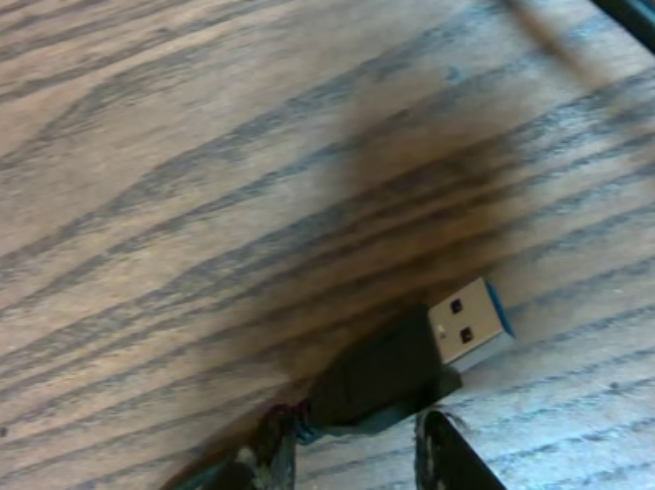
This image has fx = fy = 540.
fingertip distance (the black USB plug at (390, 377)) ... 12mm.
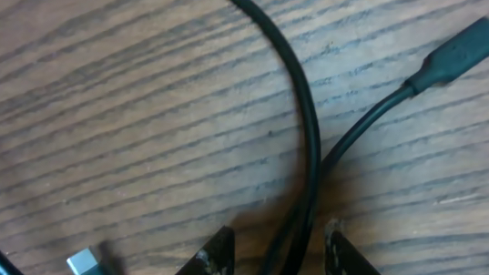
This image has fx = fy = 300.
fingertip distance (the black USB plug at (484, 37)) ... 97mm.
